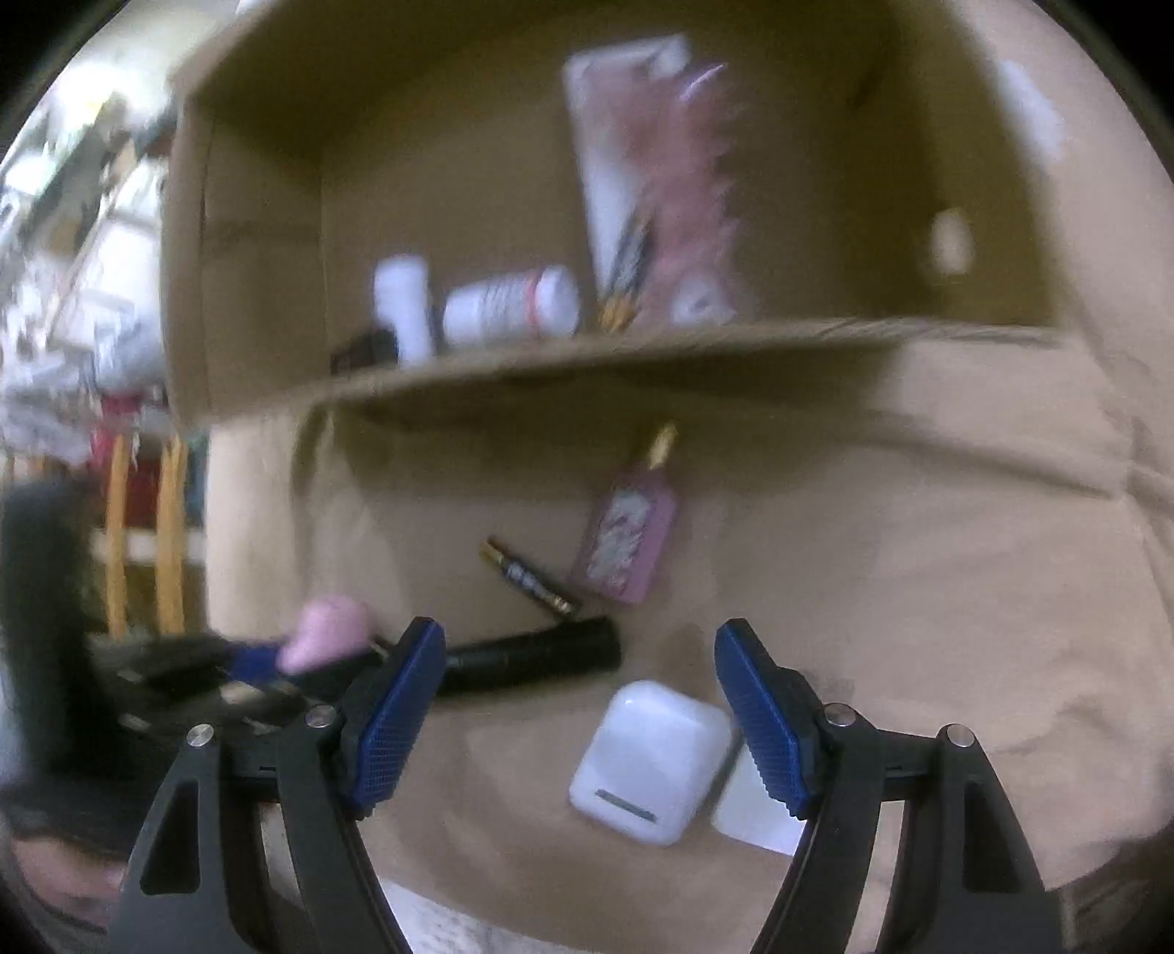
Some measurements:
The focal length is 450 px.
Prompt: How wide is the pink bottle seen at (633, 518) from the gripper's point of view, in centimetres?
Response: 2.3 cm.

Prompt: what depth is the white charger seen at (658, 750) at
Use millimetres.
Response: 124 mm.

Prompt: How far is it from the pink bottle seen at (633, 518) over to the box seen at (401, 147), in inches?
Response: 8.4 in.

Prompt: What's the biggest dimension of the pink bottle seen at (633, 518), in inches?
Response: 2.4 in.

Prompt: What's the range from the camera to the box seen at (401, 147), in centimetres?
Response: 15.9 cm.

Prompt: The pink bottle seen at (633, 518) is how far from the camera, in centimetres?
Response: 14.5 cm.

